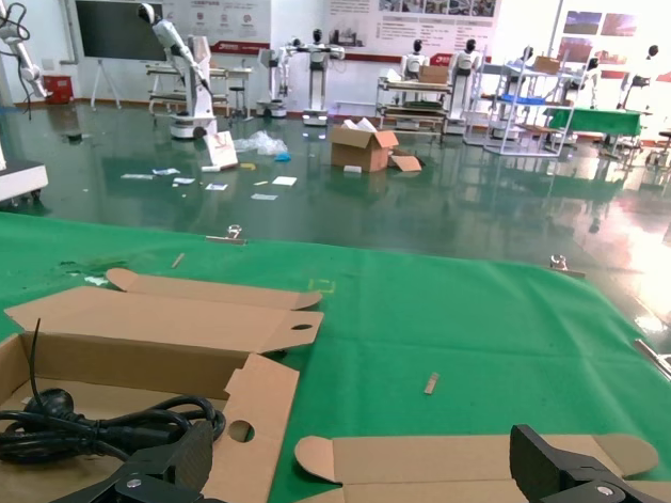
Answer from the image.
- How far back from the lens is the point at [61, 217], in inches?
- 99.9 in
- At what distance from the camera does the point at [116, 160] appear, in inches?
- 146.5 in
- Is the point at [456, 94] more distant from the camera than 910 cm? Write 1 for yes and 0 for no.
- 0
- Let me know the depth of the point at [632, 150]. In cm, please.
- 525.6 cm
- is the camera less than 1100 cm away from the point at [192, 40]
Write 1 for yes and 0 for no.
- 1
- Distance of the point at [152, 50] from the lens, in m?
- 5.192 m
